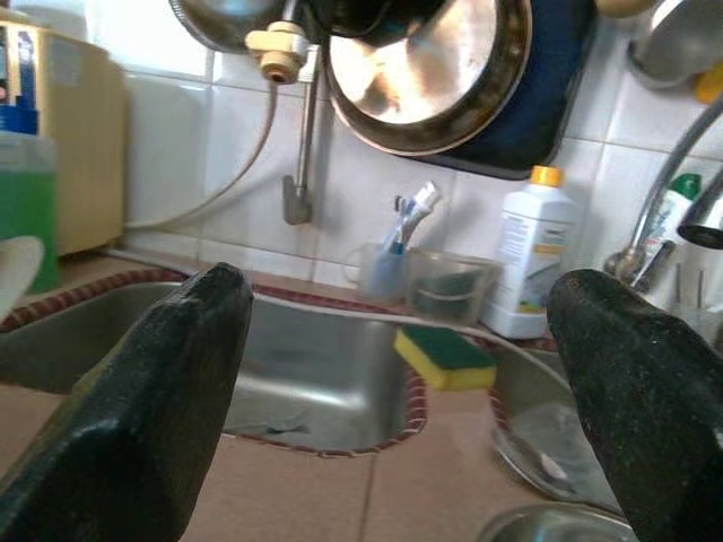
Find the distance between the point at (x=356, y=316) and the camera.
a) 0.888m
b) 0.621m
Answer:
b)
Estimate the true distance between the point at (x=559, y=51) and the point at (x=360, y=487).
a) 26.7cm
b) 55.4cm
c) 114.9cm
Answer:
b)
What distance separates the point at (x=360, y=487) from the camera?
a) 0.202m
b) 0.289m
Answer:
b)
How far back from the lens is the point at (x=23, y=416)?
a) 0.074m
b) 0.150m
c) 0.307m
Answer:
c)
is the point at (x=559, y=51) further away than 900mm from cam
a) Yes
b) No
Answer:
b)
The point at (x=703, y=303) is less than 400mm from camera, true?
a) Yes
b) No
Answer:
b)
